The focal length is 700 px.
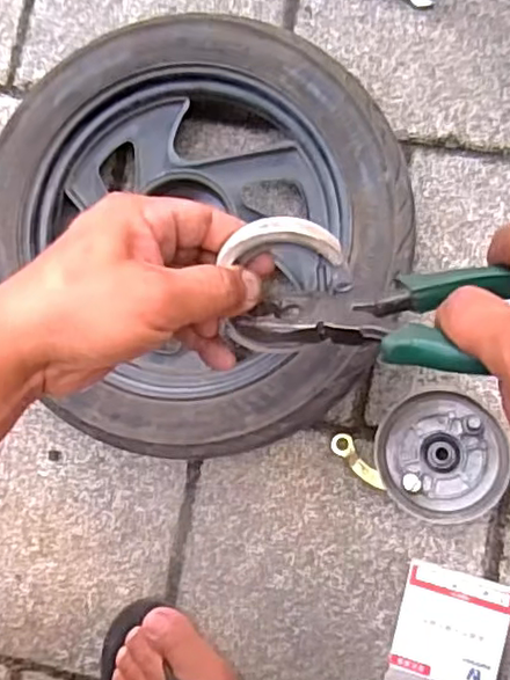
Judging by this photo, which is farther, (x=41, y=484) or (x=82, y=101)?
(x=41, y=484)

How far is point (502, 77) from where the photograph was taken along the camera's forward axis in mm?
575

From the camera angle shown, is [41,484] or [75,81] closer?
[75,81]

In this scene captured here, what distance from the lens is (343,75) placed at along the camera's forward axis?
20.75 inches

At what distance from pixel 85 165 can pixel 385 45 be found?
27.5 centimetres

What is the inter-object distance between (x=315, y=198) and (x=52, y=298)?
0.286 m

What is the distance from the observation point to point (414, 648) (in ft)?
1.812

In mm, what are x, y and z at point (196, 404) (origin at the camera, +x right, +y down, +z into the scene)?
(-44, 49, 536)

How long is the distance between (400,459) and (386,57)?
13.28 inches

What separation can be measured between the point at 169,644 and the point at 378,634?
0.167 metres

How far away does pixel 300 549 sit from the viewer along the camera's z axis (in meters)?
0.590

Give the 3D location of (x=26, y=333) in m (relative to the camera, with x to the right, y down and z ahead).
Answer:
(-0.103, -0.003, 0.317)

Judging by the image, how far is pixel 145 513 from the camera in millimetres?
608

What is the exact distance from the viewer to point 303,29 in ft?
1.981

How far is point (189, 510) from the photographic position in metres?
0.606

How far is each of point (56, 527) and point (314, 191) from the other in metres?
0.363

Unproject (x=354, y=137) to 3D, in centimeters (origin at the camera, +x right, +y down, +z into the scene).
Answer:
(7.4, -15.2, 52.1)

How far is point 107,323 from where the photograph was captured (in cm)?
32.3

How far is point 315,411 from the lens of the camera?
53.1 cm

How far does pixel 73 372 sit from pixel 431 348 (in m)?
0.172

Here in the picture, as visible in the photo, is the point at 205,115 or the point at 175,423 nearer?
the point at 175,423
